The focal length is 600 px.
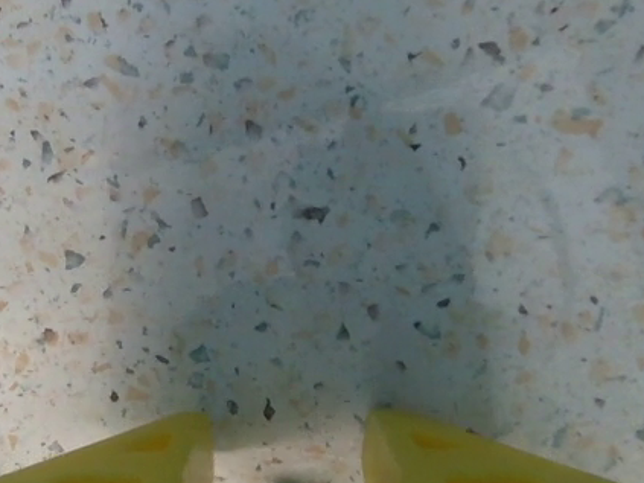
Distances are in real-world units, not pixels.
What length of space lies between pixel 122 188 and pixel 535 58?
2.58 inches

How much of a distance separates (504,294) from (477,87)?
0.031 meters

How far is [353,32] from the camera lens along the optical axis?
88 mm

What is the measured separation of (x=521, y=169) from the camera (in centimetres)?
8.8

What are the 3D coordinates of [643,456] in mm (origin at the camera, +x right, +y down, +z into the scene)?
(47, 31, 91)

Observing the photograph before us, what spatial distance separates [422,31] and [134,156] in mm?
48

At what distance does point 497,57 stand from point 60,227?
0.241 ft

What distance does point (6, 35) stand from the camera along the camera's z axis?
0.093 metres

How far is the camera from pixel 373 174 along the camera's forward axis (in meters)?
0.090

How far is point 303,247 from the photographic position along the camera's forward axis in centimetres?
9.3

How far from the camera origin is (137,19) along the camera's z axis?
3.57 inches

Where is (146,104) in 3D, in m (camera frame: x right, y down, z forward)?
(-0.028, -0.022, 0.092)

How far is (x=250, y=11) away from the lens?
0.089 meters

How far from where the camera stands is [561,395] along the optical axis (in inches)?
3.60

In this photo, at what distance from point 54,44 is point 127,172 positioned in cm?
2.4

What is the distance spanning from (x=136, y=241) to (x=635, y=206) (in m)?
0.075

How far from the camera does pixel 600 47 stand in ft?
0.279

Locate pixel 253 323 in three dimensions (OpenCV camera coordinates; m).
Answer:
(-0.011, 0.013, 0.095)
